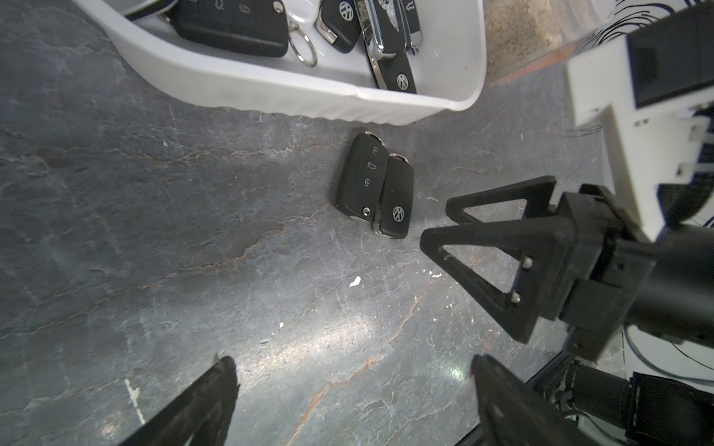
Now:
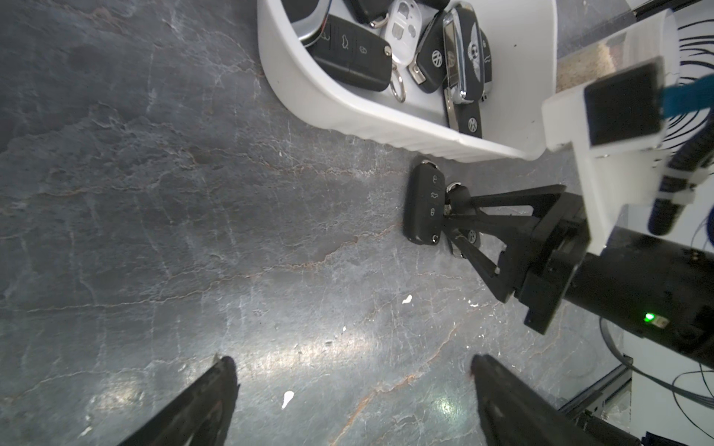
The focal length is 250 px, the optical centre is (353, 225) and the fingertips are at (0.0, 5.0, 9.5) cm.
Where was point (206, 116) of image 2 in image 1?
[54, 111]
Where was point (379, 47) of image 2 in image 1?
[266, 4]
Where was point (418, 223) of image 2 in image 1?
[355, 199]
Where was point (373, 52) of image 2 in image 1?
[258, 10]
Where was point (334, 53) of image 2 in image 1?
[206, 16]
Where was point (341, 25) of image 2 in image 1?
out of view
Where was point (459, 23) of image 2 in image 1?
out of view
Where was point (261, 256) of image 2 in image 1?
[160, 262]
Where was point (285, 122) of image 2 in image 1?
[165, 107]
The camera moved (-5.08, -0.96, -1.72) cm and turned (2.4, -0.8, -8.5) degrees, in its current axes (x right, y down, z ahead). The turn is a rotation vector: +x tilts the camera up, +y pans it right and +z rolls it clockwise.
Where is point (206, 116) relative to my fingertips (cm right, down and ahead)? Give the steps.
Same point in image 1: (54, 111)
Lens distortion: small
Without the rotation = (54, 111) rotated by (-2.4, 0.8, 8.5) degrees = (87, 84)
Shift in x = 87 - 206 = -119 px
Pixels from centre = 87 - 353 = -266 px
Depth = (focal length * move right - pixels from centre * move ahead) / shift = (250 * (-5.08) - (-266) * (-1.72)) / (-119) = (-1270 - 457.52) / (-119) = -1727.52 / (-119) = 14.5 cm
Right of the camera ~ -8.5 cm
Down from the camera ~ -5.9 cm
From the fingertips = (right, down, depth) - fingertips = (-8.5, -5.9, 14.5) - (0.0, 5.0, 9.5) = (-8.5, -10.9, 5.0) cm
Between the fingers? no
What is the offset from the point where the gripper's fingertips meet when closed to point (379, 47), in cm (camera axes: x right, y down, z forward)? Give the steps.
Same point in image 1: (266, 4)
Lens distortion: small
Without the rotation = (266, 4) rotated by (-2.4, 0.8, 8.5) degrees = (304, 13)
Shift in x = 304 - 379 = -75 px
Pixels from centre = 304 - 353 = -49 px
Depth = (focal length * move right - pixels from centre * move ahead) / shift = (250 * (-5.08) - (-49) * (-1.72)) / (-75) = (-1270 - 84.28) / (-75) = -1354.28 / (-75) = 18.1 cm
Right of the camera ~ 1.8 cm
Down from the camera ~ -12.1 cm
From the fingertips = (right, down, depth) - fingertips = (1.8, -12.1, 18.1) - (0.0, 5.0, 9.5) = (1.8, -17.1, 8.6) cm
Between the fingers? no
